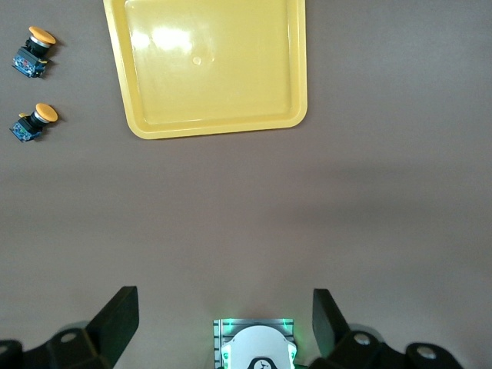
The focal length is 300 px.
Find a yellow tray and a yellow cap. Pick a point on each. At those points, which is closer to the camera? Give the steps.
Yellow tray: at (207, 67), depth ≈ 55.0 cm
Yellow cap: at (38, 32), depth ≈ 49.9 cm
Depths: 49.9 < 55.0
Closer: yellow cap
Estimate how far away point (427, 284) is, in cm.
68.5
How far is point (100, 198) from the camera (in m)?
0.62
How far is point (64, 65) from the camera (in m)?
0.54
